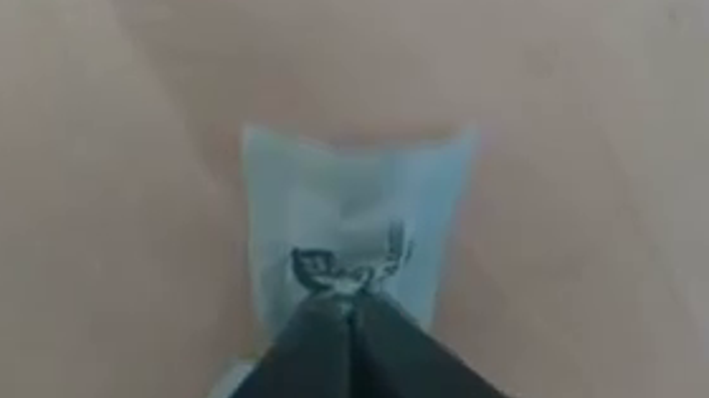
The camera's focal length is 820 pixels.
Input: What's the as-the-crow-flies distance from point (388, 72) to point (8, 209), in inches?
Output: 2.0
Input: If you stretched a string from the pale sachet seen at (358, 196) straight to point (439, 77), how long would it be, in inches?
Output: 0.7
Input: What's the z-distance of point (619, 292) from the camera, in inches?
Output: 4.6
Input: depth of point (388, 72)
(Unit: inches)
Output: 4.2
